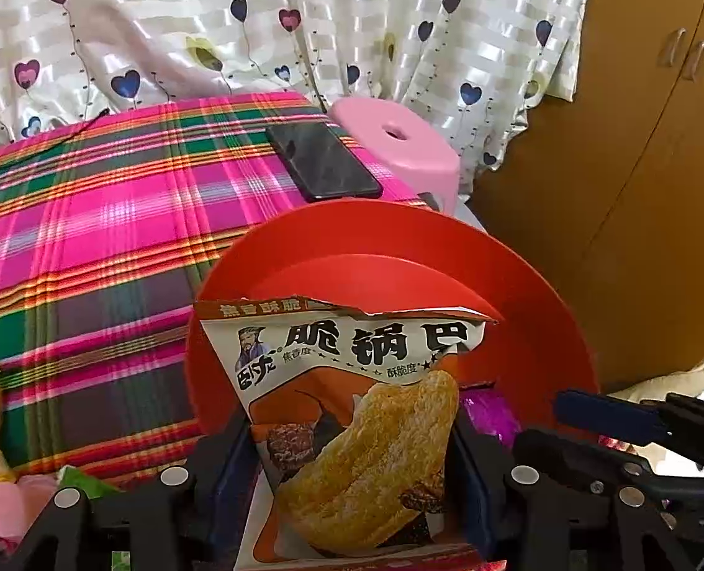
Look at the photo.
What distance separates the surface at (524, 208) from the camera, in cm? ~92 cm.
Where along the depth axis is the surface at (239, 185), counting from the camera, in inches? ~13 in.
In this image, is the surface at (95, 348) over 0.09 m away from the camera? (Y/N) Y.
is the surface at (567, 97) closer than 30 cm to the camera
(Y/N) N.
